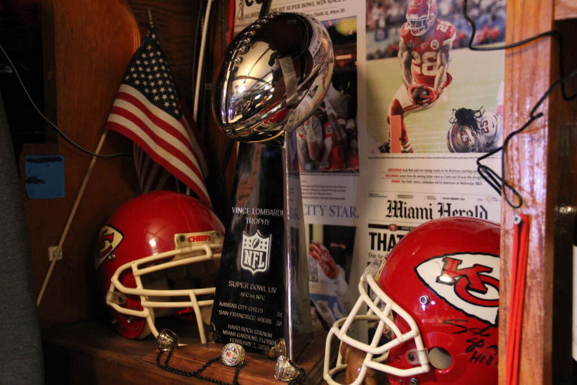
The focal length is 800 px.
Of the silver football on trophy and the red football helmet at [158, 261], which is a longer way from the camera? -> The red football helmet.
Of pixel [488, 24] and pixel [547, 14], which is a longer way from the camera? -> Pixel [488, 24].
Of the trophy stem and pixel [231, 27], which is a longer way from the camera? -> Pixel [231, 27].
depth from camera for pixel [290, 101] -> Around 131 centimetres.
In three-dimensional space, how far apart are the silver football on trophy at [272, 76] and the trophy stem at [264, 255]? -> 33 centimetres or so.
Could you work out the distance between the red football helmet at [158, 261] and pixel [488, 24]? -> Estimated: 76 centimetres.
